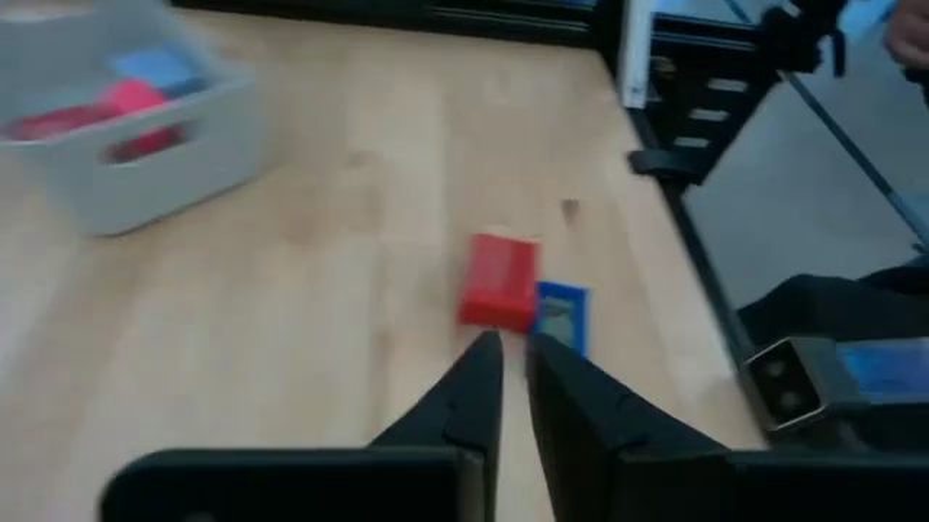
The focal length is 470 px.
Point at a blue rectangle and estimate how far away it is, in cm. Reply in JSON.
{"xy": [553, 292], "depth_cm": 30.5}
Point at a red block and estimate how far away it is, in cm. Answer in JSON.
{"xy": [498, 296], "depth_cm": 28.2}
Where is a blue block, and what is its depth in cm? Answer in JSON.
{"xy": [153, 64], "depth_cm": 36.9}
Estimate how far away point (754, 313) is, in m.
0.347
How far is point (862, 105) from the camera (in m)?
2.352
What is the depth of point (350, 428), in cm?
25.1
